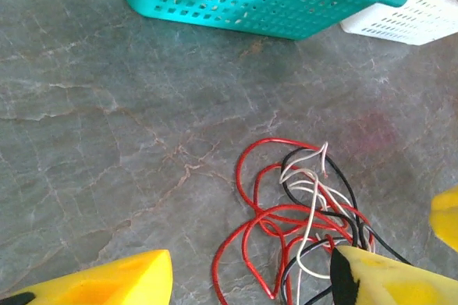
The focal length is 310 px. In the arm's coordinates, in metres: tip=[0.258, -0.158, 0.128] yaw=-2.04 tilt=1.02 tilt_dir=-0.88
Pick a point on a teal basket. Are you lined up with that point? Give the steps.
Teal basket: pixel (290, 0)
Spot straight below the gripper: (148, 279)
Gap right in the image: about 0.069 m
Gap up in the image: about 0.205 m
Image right, in the arm's axes = (cos(yaw), sin(yaw)) = (cos(-2.04), sin(-2.04)) = (-0.452, -0.892)
Image up, in the arm's axes = (-sin(yaw), cos(yaw)) = (0.892, -0.452)
Move = gap right * image right + gap up * image up = 0.069 * (-0.452, -0.892) + 0.205 * (0.892, -0.452) = (0.152, -0.154) m
Goal = tip + move = (0.258, -0.158) + (0.152, -0.154) = (0.410, -0.312) m
Length of the move = sqrt(0.152^2 + (-0.154)^2) = 0.216 m
Lined up (within 0.02 m)? 0.216 >= 0.02, so no
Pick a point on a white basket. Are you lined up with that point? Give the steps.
White basket: pixel (425, 10)
Spot straight below the gripper: (148, 279)
Gap right in the image: about 0.249 m
Gap up in the image: about 0.279 m
Image right, in the arm's axes = (cos(yaw), sin(yaw)) = (cos(-2.04), sin(-2.04)) = (-0.452, -0.892)
Image up, in the arm's axes = (-sin(yaw), cos(yaw)) = (0.892, -0.452)
Move = gap right * image right + gap up * image up = 0.249 * (-0.452, -0.892) + 0.279 * (0.892, -0.452) = (0.136, -0.348) m
Goal = tip + move = (0.258, -0.158) + (0.136, -0.348) = (0.394, -0.506) m
Length of the move = sqrt(0.136^2 + (-0.348)^2) = 0.374 m
Lined up (within 0.02 m)? 0.374 >= 0.02, so no
